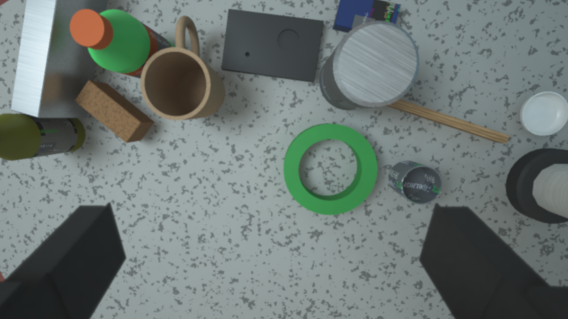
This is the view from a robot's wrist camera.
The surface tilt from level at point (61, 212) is 0 degrees.
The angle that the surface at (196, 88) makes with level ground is 0 degrees.
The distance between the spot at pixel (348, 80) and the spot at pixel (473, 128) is 20 centimeters.
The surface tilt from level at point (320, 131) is 0 degrees.
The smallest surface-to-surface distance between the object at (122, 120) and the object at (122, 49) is 4 centimeters.
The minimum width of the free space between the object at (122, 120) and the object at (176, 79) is 4 centimeters.
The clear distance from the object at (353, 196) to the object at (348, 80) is 2 centimeters.
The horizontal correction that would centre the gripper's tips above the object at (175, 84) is 13 centimeters.
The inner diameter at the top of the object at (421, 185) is 4 centimeters.
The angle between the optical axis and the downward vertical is 8 degrees.
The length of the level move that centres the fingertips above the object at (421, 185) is 16 centimeters.
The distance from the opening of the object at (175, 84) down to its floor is 8 centimeters.
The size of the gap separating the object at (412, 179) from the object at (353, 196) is 2 centimeters.
